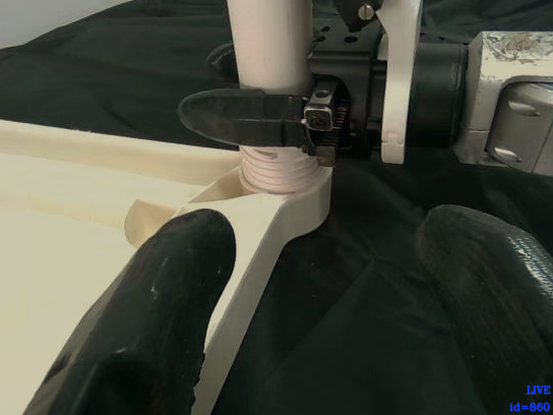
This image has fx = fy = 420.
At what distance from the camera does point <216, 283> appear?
8.8 cm
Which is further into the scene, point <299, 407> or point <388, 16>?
point <299, 407>
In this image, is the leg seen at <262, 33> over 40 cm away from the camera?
no
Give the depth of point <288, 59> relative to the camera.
18.1 cm
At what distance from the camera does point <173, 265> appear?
7.2 cm
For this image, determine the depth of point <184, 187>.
26.5 cm
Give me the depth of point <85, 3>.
49.1 cm
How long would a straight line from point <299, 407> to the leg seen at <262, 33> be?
15.7 cm
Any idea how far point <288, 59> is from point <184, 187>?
11.7 cm
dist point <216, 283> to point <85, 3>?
52.3 cm
